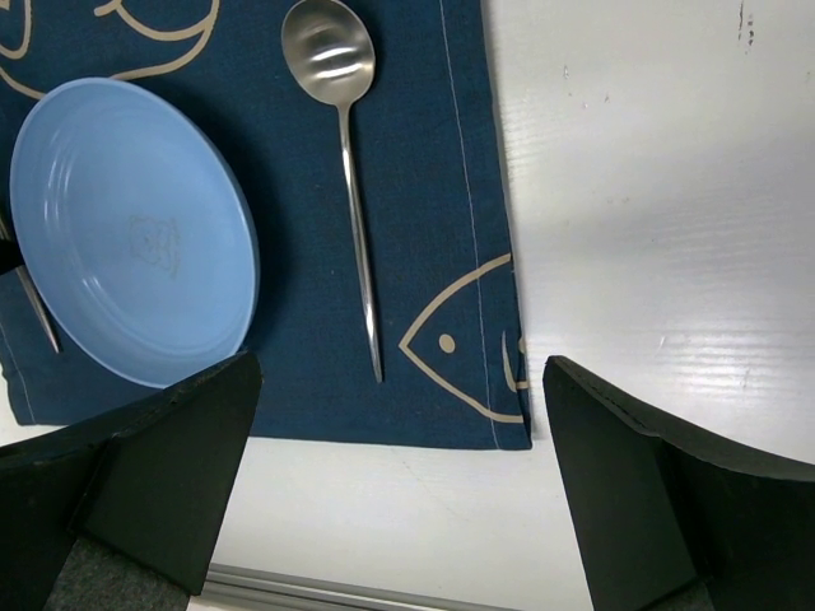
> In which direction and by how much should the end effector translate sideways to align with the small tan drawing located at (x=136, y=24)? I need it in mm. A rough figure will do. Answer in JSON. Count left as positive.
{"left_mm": 164}
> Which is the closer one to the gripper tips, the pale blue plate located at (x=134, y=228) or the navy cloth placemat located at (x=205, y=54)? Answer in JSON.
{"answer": "navy cloth placemat"}
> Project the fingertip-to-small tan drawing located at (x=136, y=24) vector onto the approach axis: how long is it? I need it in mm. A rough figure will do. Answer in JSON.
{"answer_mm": 233}
